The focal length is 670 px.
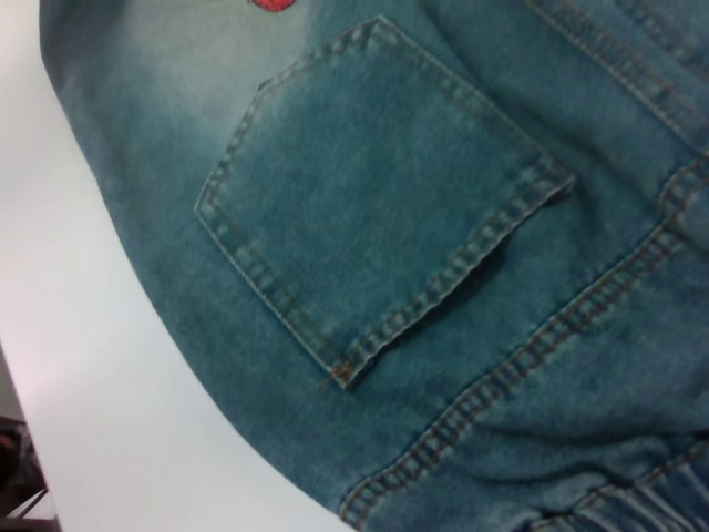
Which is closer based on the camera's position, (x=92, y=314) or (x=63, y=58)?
(x=92, y=314)

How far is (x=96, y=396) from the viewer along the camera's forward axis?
11.26 inches

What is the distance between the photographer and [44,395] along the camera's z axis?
29.6 centimetres

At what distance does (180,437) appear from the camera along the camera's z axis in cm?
26.7

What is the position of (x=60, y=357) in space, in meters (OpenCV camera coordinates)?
(-0.133, 0.040, 0.300)

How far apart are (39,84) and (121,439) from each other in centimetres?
21.5

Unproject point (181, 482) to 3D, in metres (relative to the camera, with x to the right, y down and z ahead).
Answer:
(-0.069, 0.083, 0.261)

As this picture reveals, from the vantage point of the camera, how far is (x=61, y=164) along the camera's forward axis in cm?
34.4

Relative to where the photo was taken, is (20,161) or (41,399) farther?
(20,161)

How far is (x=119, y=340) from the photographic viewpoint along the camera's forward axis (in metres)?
0.29

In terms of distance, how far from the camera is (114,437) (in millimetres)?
277

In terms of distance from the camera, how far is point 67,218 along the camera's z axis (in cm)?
32.9

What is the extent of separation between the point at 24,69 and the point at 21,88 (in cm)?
1.3

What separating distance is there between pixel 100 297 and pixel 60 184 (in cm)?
7.3

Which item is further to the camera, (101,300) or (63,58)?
(63,58)

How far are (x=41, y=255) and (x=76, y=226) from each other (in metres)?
0.02

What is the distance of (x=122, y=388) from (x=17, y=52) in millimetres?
229

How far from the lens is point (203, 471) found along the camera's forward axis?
25.9cm

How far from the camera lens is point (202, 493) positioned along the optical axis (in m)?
0.26

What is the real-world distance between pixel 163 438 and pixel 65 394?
5.5 centimetres

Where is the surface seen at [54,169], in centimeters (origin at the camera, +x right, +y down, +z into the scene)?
(-15.6, -5.0, 34.5)
